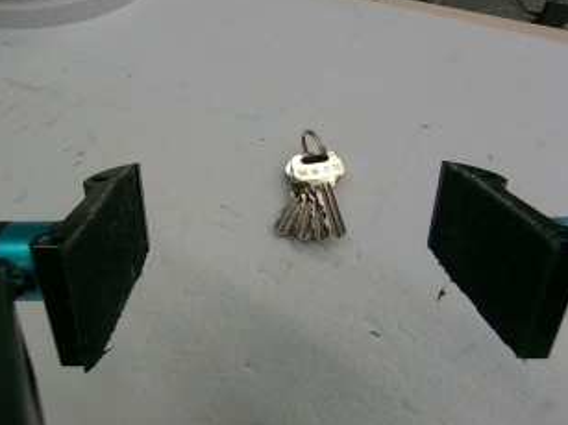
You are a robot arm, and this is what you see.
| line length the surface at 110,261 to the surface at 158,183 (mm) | 109 |
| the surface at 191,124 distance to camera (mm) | 221 |
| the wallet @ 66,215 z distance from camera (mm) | can't see any wallet |
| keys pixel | 311,198 |
